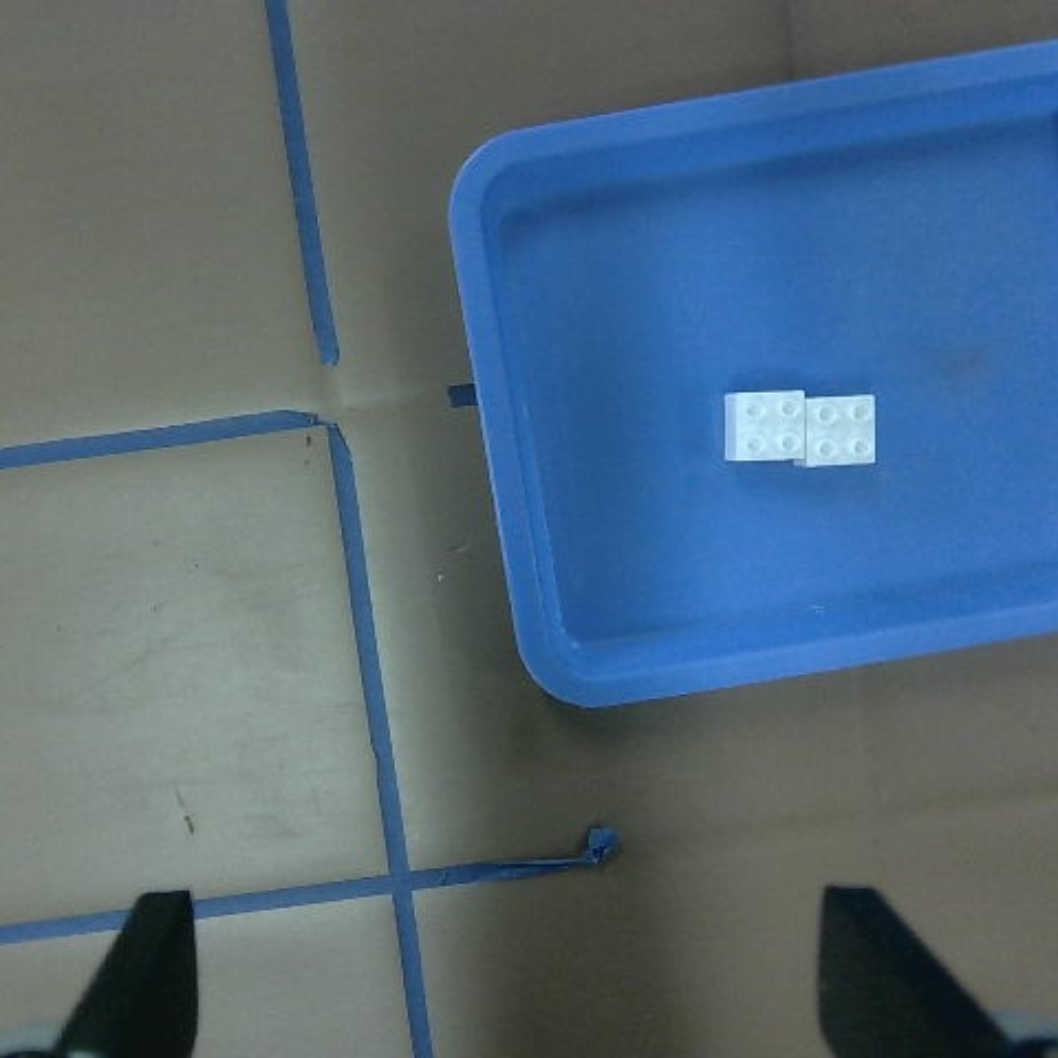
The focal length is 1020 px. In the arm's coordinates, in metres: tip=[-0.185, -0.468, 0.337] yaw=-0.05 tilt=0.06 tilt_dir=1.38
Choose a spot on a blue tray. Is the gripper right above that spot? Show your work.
Blue tray: pixel (904, 232)
Spot straight below the gripper: (459, 608)
Gap right in the image ≈ 0.217 m
Gap up in the image ≈ 0.176 m
Image right, in the arm's axes = (cos(yaw), sin(yaw)) = (cos(-0.05), sin(-0.05)) = (0.999, -0.050)
Image up, in the arm's axes = (-sin(yaw), cos(yaw)) = (0.050, 0.999)
Move = gap right × image right + gap up × image up = 0.217 × (0.999, -0.050) + 0.176 × (0.050, 0.999) = (0.226, 0.165) m
Goal = tip + move = (-0.185, -0.468) + (0.226, 0.165) = (0.041, -0.303) m
Length of the move = √(0.226² + 0.165²) = 0.280 m
Lined up (within 0.02 m)? 0.280 ≥ 0.02, so no
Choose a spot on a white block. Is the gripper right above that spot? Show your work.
White block: pixel (763, 419)
Spot straight below the gripper: (459, 608)
Gap right in the image ≈ 0.144 m
Gap up in the image ≈ 0.088 m
Image right, in the arm's axes = (cos(yaw), sin(yaw)) = (cos(-0.05), sin(-0.05)) = (0.999, -0.050)
Image up, in the arm's axes = (-sin(yaw), cos(yaw)) = (0.050, 0.999)
Move = gap right × image right + gap up × image up = 0.144 × (0.999, -0.050) + 0.088 × (0.050, 0.999) = (0.148, 0.081) m
Goal = tip + move = (-0.185, -0.468) + (0.148, 0.081) = (-0.037, -0.387) m
Length of the move = √(0.148² + 0.081²) = 0.169 m
Lined up (within 0.02 m)? 0.169 ≥ 0.02, so no
